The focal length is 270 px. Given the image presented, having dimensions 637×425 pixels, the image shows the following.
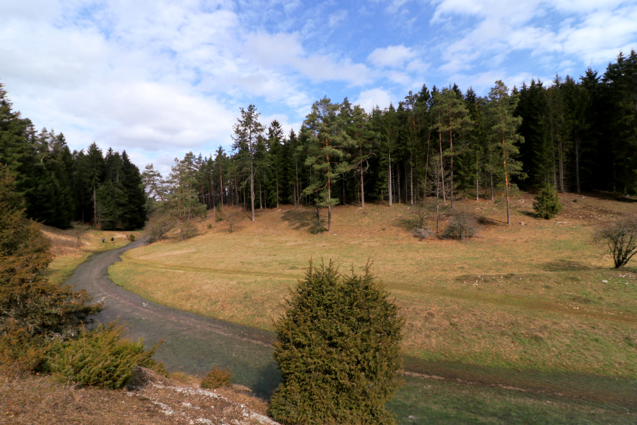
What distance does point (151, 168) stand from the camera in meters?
79.5

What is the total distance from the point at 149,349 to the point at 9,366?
928cm

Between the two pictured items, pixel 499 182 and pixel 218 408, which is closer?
pixel 218 408

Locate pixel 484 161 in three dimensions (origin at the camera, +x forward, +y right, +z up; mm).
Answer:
(51812, 31906, 9798)

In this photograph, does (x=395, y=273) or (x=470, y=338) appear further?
(x=395, y=273)

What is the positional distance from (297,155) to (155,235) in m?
36.3

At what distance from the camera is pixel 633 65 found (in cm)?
4288

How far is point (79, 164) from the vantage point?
75625 millimetres

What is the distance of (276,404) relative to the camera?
22.8ft

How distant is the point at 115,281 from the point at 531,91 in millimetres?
87880

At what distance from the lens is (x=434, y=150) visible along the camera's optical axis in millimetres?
51406

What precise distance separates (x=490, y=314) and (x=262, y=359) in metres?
12.8

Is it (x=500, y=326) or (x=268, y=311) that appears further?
(x=268, y=311)

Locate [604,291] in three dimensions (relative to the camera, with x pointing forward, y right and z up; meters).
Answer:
(17.28, 18.36, -5.07)

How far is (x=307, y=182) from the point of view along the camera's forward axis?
236 feet

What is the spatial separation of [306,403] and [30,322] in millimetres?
8863

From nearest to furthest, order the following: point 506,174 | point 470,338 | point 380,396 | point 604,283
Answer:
point 380,396 → point 470,338 → point 604,283 → point 506,174

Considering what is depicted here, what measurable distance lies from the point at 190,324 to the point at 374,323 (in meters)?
15.2

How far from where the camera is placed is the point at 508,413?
9484mm

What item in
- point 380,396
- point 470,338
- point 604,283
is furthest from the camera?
point 604,283

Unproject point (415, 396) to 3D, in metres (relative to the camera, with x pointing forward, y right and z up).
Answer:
(10.59, 3.79, -7.21)

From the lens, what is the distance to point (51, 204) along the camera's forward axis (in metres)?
54.5

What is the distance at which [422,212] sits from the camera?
41.6m
